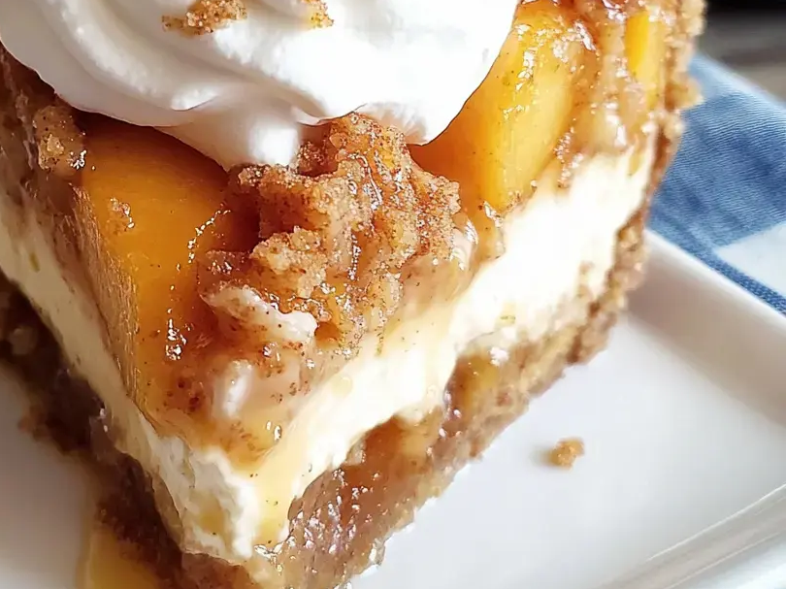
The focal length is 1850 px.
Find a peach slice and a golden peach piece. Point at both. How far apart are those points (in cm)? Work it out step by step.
Peach slice: at (511, 111), depth ≈ 23.8 cm
Golden peach piece: at (153, 242), depth ≈ 21.6 cm
Gap in the image plane ≈ 4.7 cm
Depth gap = 23.8 − 21.6 = 2.2 cm
Distance = √(gap in the image plane² + depth gap²) = √(4.7² + 2.2²) = 5.2 cm
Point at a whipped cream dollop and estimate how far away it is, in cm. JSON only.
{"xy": [277, 40], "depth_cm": 22.0}
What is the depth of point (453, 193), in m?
0.230
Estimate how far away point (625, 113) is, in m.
0.260
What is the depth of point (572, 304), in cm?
27.6
